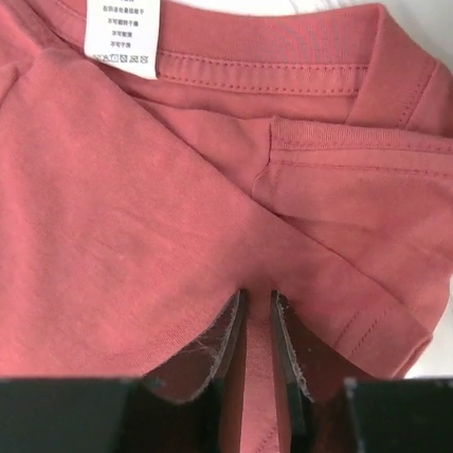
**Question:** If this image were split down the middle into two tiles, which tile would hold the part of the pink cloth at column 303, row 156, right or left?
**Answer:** right

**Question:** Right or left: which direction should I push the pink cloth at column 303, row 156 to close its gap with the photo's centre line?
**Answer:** left

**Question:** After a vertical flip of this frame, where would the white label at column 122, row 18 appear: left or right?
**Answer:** left

